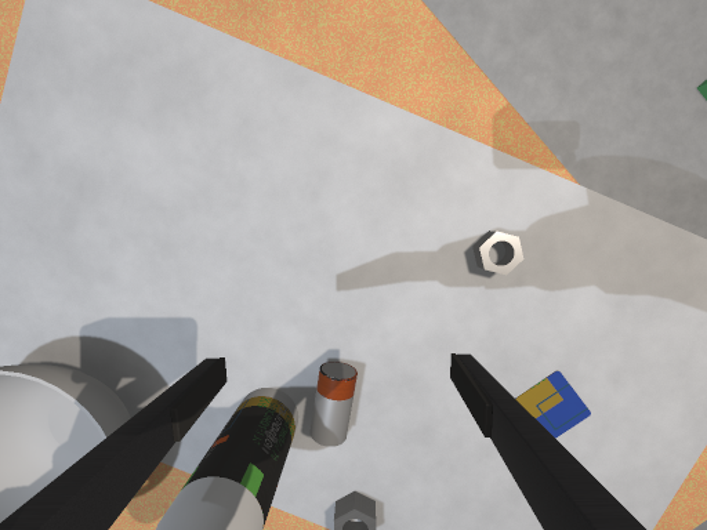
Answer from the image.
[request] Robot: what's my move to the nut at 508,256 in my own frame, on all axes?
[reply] 13.6cm right, then 3.7cm up, then 12.5cm forward
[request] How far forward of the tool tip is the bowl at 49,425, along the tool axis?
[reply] 13.7cm
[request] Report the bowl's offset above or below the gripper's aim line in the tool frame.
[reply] 12.8cm down
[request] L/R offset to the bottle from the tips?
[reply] 6.5cm left
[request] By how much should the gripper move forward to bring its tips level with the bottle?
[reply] 4.0cm
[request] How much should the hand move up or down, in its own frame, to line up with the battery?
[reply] 8.2cm down
